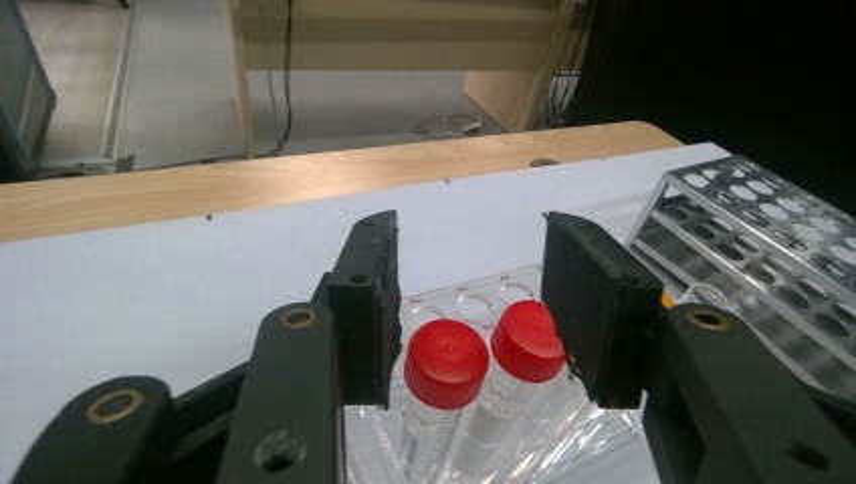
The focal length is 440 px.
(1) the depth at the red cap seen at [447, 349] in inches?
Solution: 4.3 in
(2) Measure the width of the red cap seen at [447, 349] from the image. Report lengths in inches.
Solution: 0.8 in
